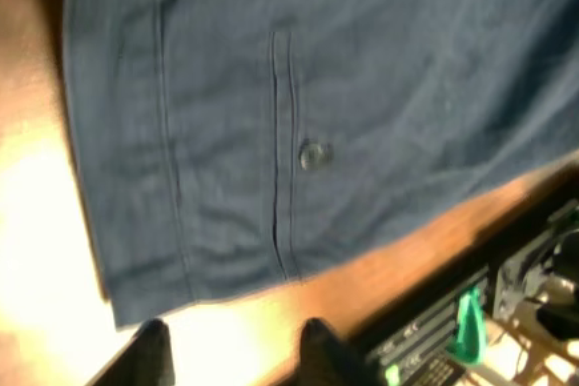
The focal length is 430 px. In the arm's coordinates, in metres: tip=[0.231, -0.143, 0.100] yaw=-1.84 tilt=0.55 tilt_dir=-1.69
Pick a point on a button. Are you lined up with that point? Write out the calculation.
Button: at (317, 152)
Spot straight below the gripper: (98, 180)
Gap right in the picture ~ 0.122 m
Gap up in the picture ~ -0.006 m (measured in the arm's xy plane; from this camera angle, the point appears above the landing spot)
Picture right, in the arm's axes = (cos(yaw), sin(yaw)) = (cos(-1.84), sin(-1.84)) = (-0.266, -0.964)
Picture up, in the arm's axes = (-sin(yaw), cos(yaw)) = (0.964, -0.266)
Move = gap right * picture right + gap up * picture up = 0.122 * (-0.266, -0.964) + (-0.006) * (0.964, -0.266) = (-0.038, -0.116) m
Goal = tip + move = (0.231, -0.143) + (-0.038, -0.116) = (0.193, -0.259) m
Length of the move = sqrt((-0.038)**2 + (-0.116)**2) = 0.122 m
Lined up (within 0.02 m)? 0.122 >= 0.02, so no
